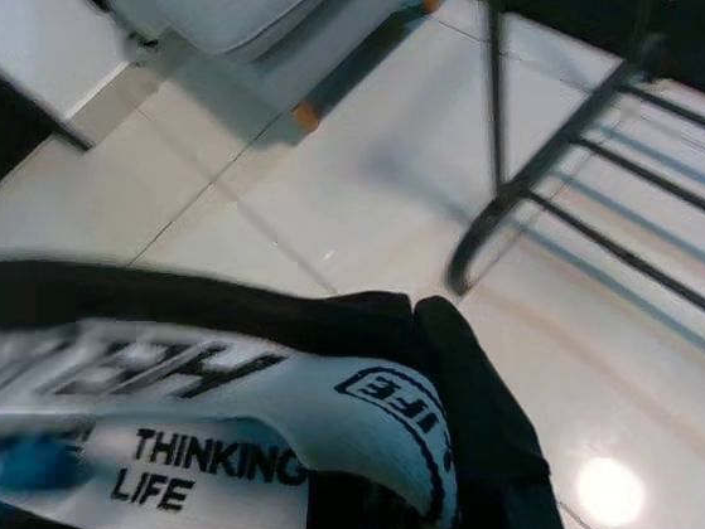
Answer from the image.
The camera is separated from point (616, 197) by 720 millimeters.
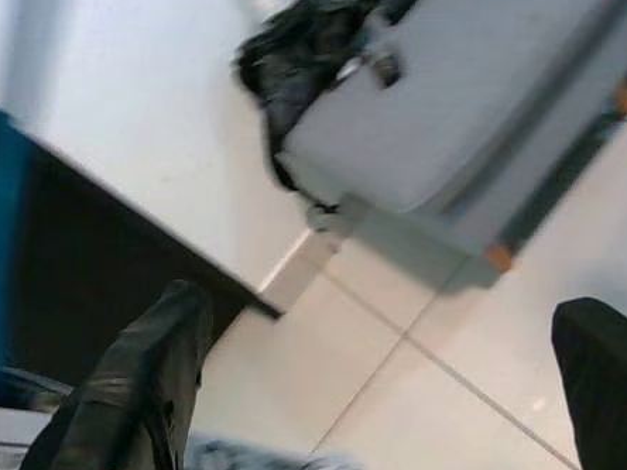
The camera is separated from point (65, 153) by 980 millimeters.
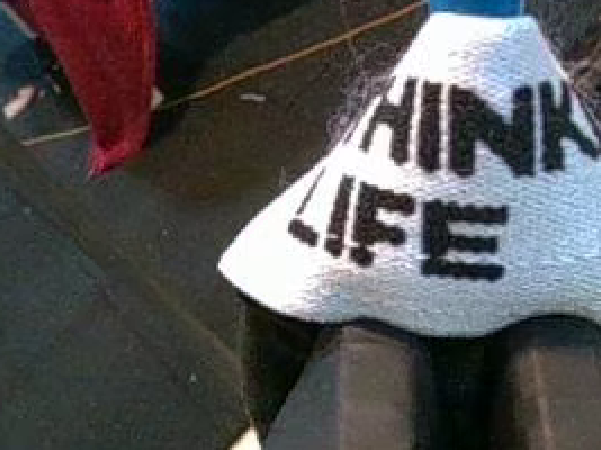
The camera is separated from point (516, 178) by 81 millimeters.
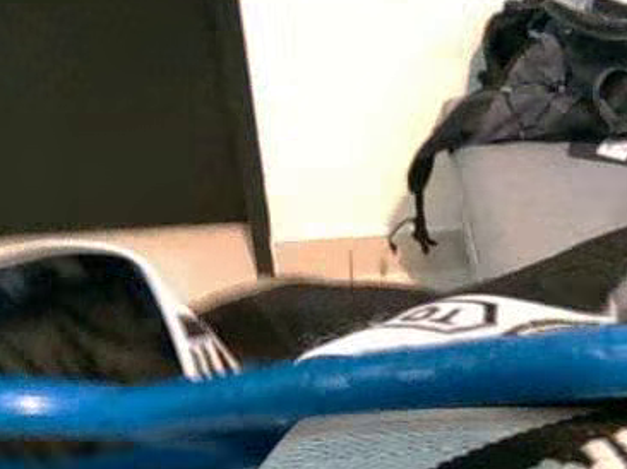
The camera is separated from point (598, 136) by 792 millimeters.
